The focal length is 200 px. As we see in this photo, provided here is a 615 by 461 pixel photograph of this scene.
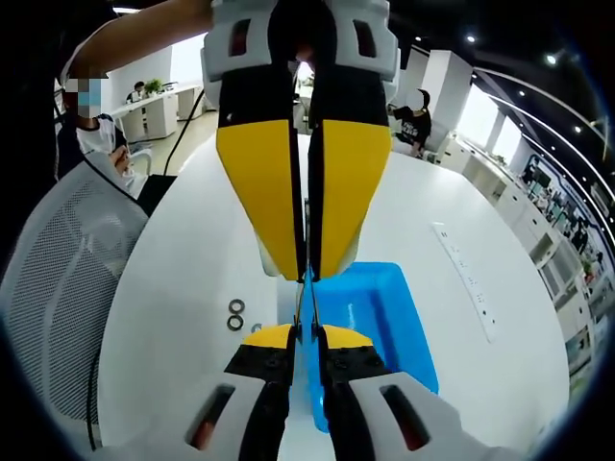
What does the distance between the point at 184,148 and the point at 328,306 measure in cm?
270.7

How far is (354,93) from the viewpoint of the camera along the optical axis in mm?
49

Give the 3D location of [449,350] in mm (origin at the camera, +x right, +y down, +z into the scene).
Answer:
(196, 161, 200)

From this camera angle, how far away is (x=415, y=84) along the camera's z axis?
278.9 centimetres

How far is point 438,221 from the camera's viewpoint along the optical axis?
0.421m

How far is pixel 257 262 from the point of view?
0.862 ft

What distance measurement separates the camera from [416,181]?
560 millimetres

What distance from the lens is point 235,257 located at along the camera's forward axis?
0.858 feet

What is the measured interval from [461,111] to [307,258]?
4.795 meters

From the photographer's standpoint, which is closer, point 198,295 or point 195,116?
point 198,295

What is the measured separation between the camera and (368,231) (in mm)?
345

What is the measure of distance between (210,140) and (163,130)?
286.8cm

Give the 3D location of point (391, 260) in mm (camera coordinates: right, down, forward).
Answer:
(132, 41, 306)

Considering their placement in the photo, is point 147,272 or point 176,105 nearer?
point 147,272

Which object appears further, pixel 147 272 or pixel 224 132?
pixel 147 272

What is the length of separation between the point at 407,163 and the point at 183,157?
226.3cm

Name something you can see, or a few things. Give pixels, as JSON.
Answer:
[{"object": "tweezers", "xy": [306, 303]}]

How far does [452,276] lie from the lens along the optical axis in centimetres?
30.2
